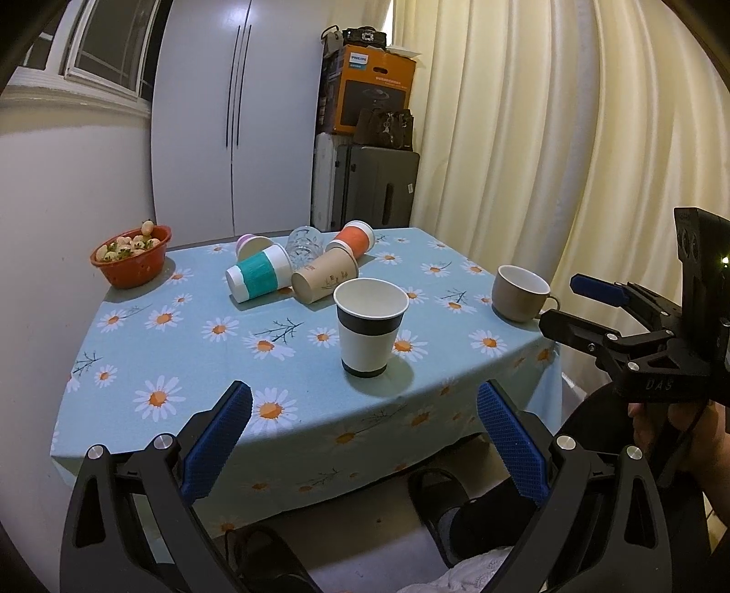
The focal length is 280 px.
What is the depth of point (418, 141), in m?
1.315
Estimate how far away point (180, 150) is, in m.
1.146
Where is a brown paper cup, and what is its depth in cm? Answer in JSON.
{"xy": [315, 281], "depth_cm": 39.2}
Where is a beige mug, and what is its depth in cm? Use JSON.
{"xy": [520, 293], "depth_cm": 39.3}
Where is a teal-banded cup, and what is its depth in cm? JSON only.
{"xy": [264, 273], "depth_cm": 38.9}
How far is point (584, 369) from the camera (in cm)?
78.9
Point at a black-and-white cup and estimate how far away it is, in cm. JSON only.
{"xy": [371, 305], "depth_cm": 29.8}
